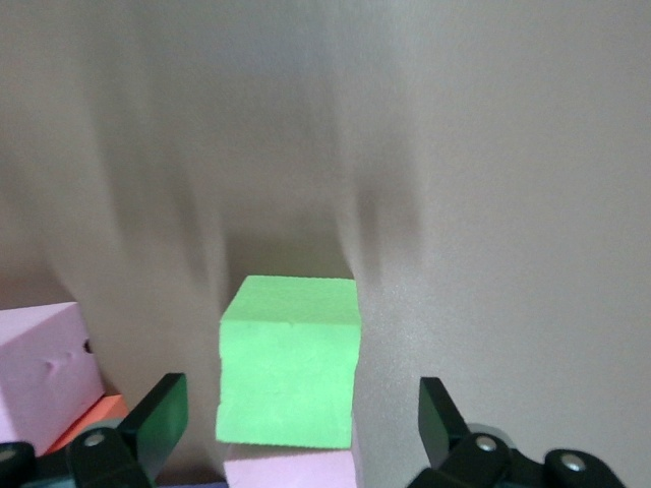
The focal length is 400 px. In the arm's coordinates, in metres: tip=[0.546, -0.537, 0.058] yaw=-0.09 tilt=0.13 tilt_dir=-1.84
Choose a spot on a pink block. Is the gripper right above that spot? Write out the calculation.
Pink block: at (290, 470)
Spot straight below the gripper: (303, 397)
Offset right in the image ≈ -0.007 m
Offset up in the image ≈ -0.035 m
Image right, in the arm's axes = (cos(yaw), sin(yaw)) = (cos(-0.09), sin(-0.09)) = (0.996, -0.090)
Image up, in the arm's axes = (-sin(yaw), cos(yaw)) = (0.090, 0.996)
Move = offset right × image right + offset up × image up = -0.007 × (0.996, -0.090) + (-0.035) × (0.090, 0.996) = (-0.010, -0.034) m
Target = tip + move = (0.546, -0.537) + (-0.010, -0.034) = (0.536, -0.571) m
Distance to move = √((-0.010)² + (-0.034)²) = 0.035 m
Lined up (within 0.02 m)? 0.035 ≥ 0.02, so no
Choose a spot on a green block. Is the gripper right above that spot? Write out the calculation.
Green block: at (290, 360)
Spot straight below the gripper: (303, 397)
Offset right in the image ≈ -0.004 m
Offset up in the image ≈ 0.021 m
Image right, in the arm's axes = (cos(yaw), sin(yaw)) = (cos(-0.09), sin(-0.09)) = (0.996, -0.090)
Image up, in the arm's axes = (-sin(yaw), cos(yaw)) = (0.090, 0.996)
Move = offset right × image right + offset up × image up = -0.004 × (0.996, -0.090) + 0.021 × (0.090, 0.996) = (-0.002, 0.021) m
Target = tip + move = (0.546, -0.537) + (-0.002, 0.021) = (0.544, -0.516) m
Distance to move = √((-0.002)² + 0.021²) = 0.021 m
Lined up (within 0.02 m)? 0.021 ≥ 0.02, so no
